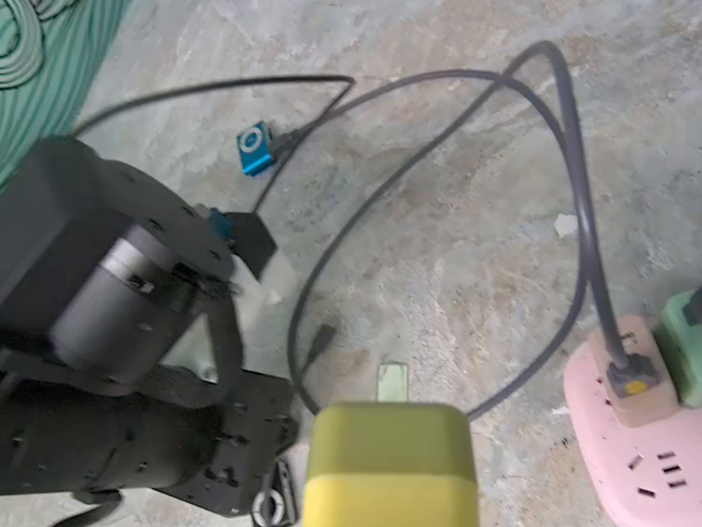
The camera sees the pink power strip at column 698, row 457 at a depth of 0.23 m.
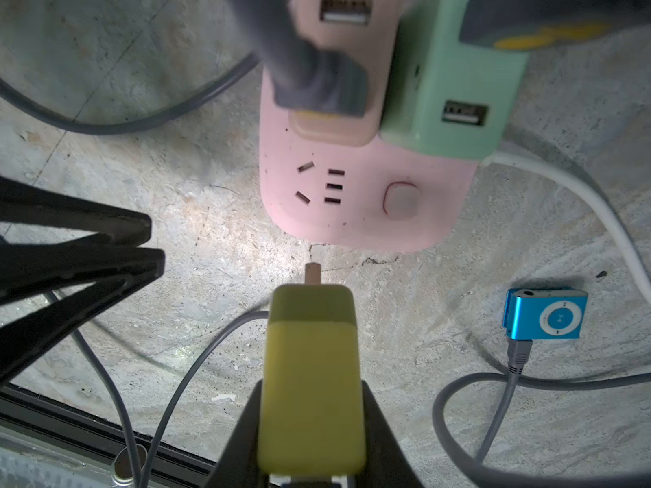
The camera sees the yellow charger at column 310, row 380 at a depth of 0.07 m.
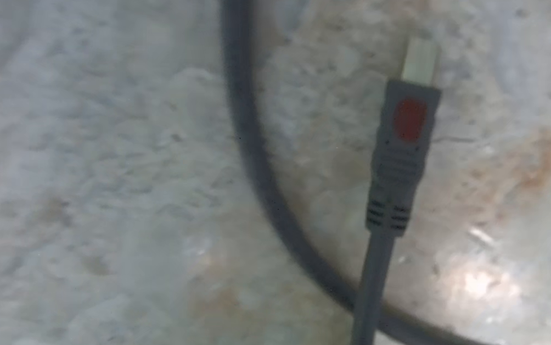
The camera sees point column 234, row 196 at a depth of 0.08 m.
